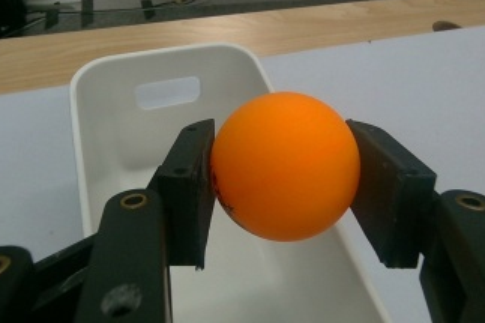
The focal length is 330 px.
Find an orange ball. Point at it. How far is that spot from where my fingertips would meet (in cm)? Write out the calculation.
Where the fingertips would meet: at (275, 148), depth ≈ 11.2 cm
Orange ball: at (284, 152), depth ≈ 8.2 cm
Forward = object depth − fingertip depth = 8.2 − 11.2 = -3.0 cm
Right of the fingertips ≈ 0.0 cm
Down from the fingertips ≈ 0.0 cm
Straight-line distance = √(forward² + right² + down²) = √((-3.0)² + 0.0² + 0.0²) = 3.0 cm
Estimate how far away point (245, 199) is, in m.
0.084
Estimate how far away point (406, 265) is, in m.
0.080
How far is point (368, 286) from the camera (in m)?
0.119
